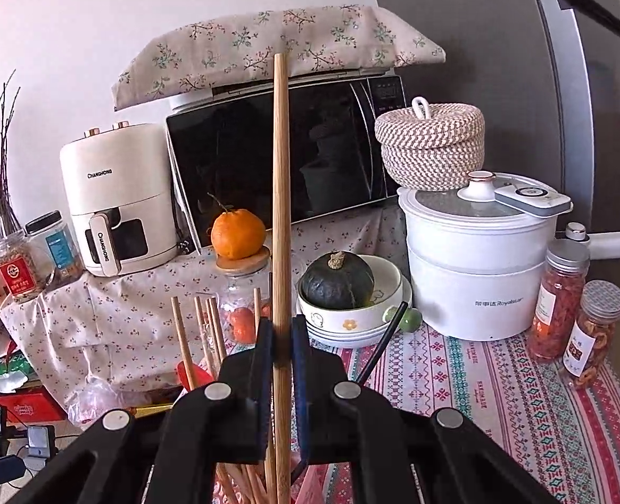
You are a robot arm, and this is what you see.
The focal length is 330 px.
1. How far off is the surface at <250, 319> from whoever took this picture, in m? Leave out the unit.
0.490
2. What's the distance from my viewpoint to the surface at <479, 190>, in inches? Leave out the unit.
14.9
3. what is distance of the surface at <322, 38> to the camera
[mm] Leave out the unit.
482
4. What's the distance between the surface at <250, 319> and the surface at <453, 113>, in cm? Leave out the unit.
43.6
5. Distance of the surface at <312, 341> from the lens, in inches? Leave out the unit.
18.5
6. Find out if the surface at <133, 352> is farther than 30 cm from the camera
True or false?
True
